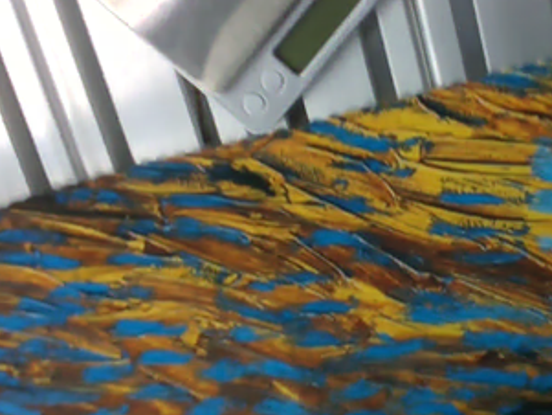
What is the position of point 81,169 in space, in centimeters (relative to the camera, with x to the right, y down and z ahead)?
(-8.7, -1.7, 39.6)

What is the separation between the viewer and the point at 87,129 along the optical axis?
0.393 meters

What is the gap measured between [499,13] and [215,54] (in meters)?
0.125

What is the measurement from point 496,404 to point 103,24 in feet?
0.815

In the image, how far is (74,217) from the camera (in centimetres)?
39.8

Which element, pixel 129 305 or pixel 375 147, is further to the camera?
pixel 129 305

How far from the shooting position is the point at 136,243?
0.396m

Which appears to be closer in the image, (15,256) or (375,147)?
(375,147)

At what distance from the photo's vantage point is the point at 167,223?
0.392m

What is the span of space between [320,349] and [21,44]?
192 mm

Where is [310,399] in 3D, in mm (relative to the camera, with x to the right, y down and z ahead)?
(16, 90, 391)

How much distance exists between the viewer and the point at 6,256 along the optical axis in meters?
0.406

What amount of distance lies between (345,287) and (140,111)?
0.123 metres

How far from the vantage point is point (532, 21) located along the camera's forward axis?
354mm

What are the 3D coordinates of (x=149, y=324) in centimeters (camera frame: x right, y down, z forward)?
(-5.8, 5.4, 40.0)

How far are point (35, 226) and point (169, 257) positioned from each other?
2.44 inches

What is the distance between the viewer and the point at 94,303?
403mm

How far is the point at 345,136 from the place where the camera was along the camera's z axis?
1.224 feet

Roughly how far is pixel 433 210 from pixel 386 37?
3.16 inches

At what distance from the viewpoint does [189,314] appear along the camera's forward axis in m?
0.396
